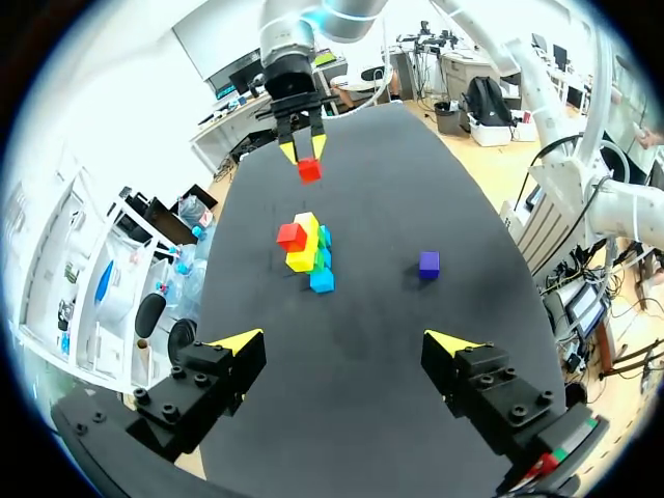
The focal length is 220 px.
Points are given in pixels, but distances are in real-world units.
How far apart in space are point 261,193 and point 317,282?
15.04 inches

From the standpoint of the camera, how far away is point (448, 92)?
150.3 centimetres

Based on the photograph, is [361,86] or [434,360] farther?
[361,86]

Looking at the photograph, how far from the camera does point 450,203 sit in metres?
0.380

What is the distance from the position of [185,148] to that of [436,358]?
10.490ft

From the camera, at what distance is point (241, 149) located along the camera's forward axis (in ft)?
7.718

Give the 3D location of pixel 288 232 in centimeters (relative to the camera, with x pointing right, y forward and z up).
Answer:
(-7.4, 29.7, 2.9)

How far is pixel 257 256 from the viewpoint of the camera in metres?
0.461

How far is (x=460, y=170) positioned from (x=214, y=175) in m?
3.192

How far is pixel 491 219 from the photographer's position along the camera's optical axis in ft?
1.102

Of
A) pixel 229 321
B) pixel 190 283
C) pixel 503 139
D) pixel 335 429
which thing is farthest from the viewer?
pixel 503 139

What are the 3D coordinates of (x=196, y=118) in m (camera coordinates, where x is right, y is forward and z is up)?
(-2.076, 2.149, 1.926)

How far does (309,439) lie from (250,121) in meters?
3.604

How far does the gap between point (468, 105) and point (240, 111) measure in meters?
2.375

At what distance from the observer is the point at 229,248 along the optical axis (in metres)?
0.510

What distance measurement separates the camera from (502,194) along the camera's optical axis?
117.6 cm

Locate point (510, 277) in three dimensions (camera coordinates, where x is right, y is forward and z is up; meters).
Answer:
(0.272, 0.274, -0.038)

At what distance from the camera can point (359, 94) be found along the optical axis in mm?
2214

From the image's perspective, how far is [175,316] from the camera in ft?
3.412

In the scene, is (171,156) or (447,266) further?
(171,156)

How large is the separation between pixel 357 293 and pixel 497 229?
27.9 cm

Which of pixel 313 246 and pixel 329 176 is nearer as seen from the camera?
pixel 313 246

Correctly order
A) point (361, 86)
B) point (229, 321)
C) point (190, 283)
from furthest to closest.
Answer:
point (361, 86) → point (190, 283) → point (229, 321)
